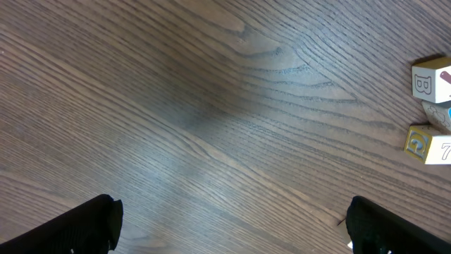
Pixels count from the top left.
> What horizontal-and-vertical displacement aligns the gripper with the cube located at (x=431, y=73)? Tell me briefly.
Shift it 17.5cm right and 2.9cm up.
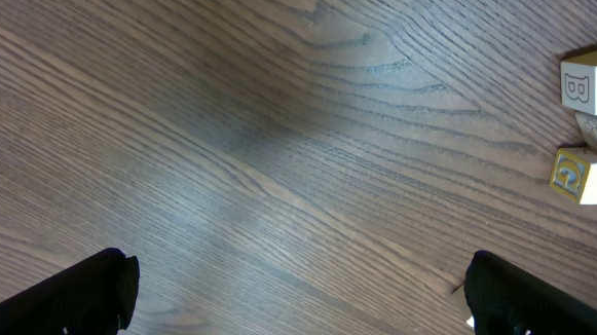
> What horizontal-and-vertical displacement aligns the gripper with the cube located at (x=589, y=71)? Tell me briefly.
Shift it 17.5cm right and 2.9cm up.
